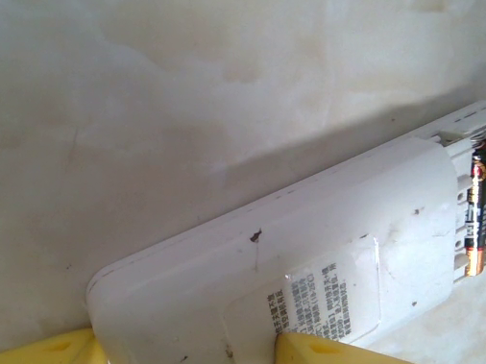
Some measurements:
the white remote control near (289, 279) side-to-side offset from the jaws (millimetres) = right: 22
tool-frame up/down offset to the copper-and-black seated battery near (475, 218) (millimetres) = up: 24
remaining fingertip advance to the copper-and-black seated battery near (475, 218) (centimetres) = 2.3
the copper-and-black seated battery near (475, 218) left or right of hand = right
